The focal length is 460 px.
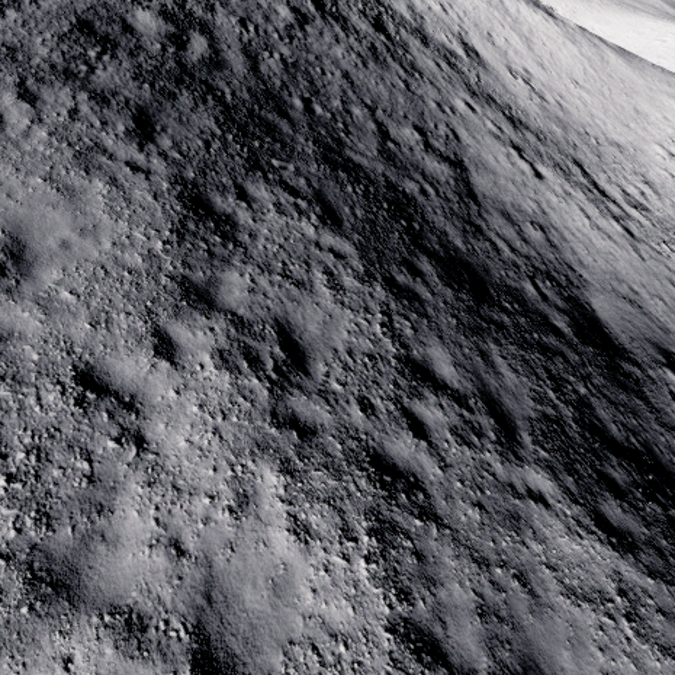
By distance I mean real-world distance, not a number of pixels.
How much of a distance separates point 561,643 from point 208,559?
477 cm

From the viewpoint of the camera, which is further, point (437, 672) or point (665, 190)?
point (665, 190)

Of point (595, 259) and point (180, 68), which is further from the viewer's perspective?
point (595, 259)

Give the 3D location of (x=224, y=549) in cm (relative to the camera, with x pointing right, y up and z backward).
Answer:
(-127, -241, -574)

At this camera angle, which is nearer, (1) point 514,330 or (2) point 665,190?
(1) point 514,330

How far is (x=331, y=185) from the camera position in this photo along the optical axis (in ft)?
37.3

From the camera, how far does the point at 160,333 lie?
712 centimetres

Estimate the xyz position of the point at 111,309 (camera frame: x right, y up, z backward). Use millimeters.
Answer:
(-3245, 436, -7011)

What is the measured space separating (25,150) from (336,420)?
6.86 metres

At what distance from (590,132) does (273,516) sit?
2802 centimetres

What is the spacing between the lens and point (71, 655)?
4.83m

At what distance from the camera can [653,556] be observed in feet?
25.6

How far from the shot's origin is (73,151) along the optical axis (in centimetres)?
840

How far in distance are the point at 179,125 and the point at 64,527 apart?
26.8 ft

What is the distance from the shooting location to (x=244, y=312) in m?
7.93

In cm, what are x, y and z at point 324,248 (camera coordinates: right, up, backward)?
(-25, 189, -967)

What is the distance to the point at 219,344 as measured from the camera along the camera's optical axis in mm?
7388

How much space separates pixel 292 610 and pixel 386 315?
5.21 m

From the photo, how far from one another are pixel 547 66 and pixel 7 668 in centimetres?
3516

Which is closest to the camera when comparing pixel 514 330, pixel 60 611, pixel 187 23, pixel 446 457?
pixel 60 611

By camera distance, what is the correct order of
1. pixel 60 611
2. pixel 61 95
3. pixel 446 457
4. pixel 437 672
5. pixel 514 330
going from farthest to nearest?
pixel 514 330 > pixel 61 95 > pixel 446 457 > pixel 437 672 > pixel 60 611

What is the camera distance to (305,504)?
634cm

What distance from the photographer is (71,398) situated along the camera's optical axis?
6121 millimetres
